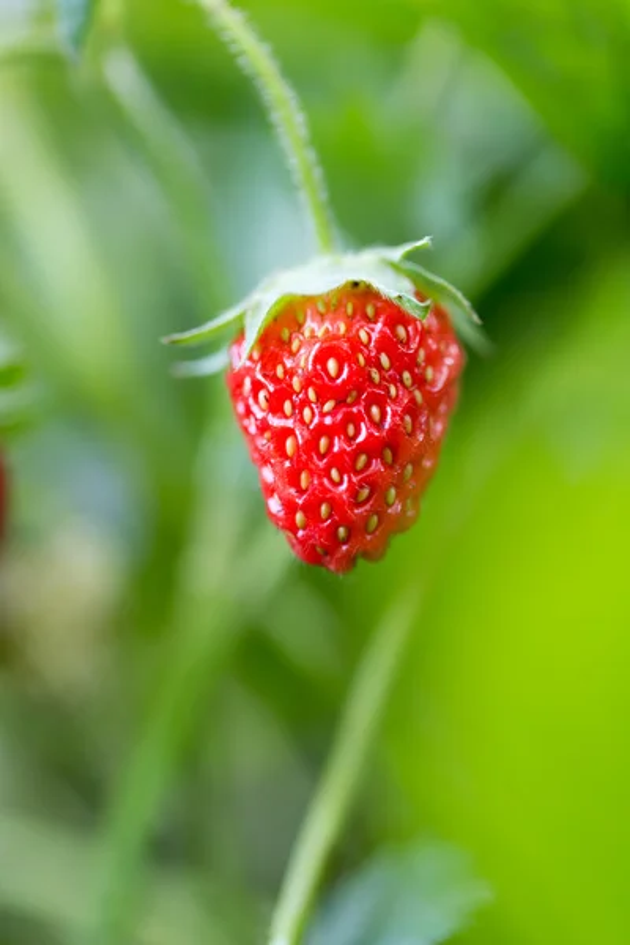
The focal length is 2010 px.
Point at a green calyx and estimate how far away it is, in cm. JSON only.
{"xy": [325, 281], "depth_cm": 12.8}
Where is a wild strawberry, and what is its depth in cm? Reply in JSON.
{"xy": [344, 397], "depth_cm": 12.6}
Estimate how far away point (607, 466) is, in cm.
17.4
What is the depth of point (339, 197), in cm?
18.6
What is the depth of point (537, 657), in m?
0.165
